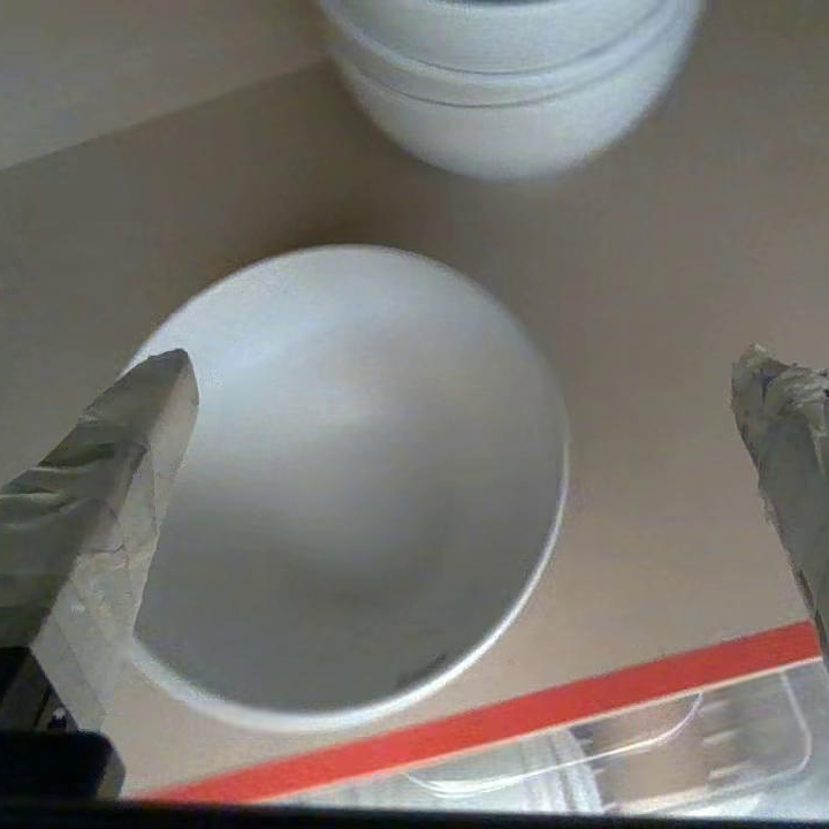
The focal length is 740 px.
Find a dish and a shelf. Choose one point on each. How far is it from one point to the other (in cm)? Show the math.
Dish: at (351, 484), depth ≈ 22.1 cm
Shelf: at (765, 301), depth ≈ 23.1 cm
Gap in the image plane ≈ 14.0 cm
Depth gap = 23.1 - 22.1 = 1.0 cm
Distance = √(gap in the image plane² + depth gap²) = √(14.0² + 1.0²) = 14.0 cm
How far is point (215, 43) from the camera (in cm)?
28.0
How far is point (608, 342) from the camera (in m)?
0.24
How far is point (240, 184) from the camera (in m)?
0.29
